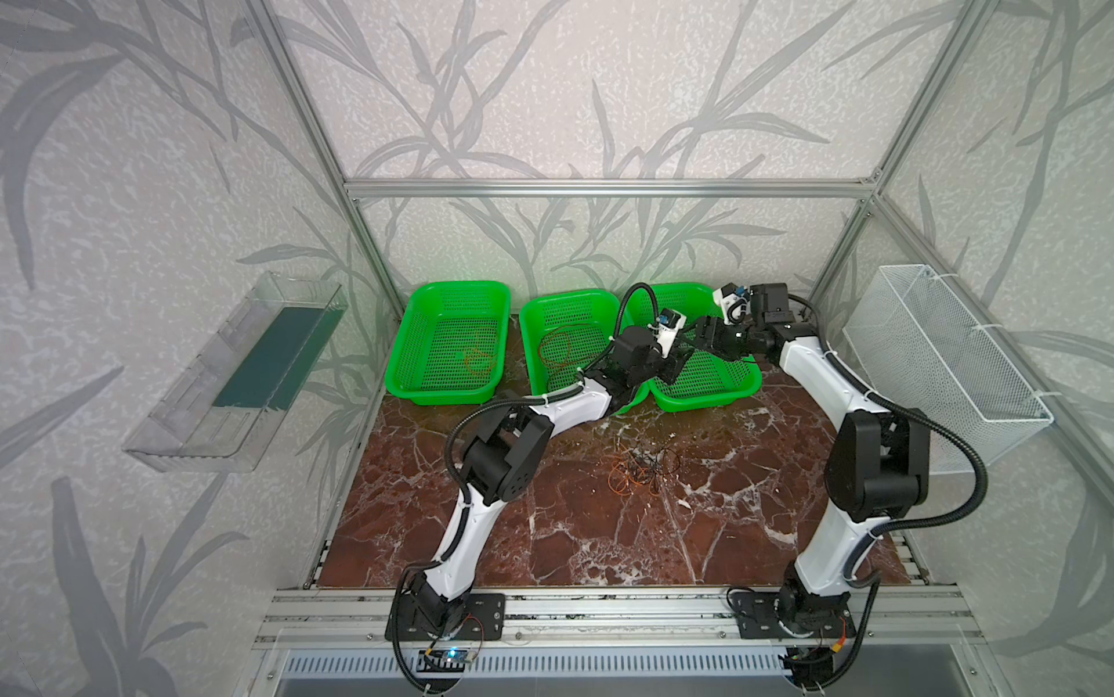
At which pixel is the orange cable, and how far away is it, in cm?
(476, 358), 112.8 cm
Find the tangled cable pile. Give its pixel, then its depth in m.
(633, 464), 0.930 m
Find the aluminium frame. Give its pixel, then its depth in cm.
(875, 186), 95.5 cm
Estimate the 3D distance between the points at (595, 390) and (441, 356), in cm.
57.4
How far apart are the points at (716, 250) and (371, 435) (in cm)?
97.1
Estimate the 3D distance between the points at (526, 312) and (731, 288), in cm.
52.5
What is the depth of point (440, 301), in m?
1.194
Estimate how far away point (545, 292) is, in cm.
123.2
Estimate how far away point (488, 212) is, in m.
1.038
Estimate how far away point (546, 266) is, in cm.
116.5
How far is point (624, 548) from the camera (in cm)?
83.1
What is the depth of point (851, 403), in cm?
53.0
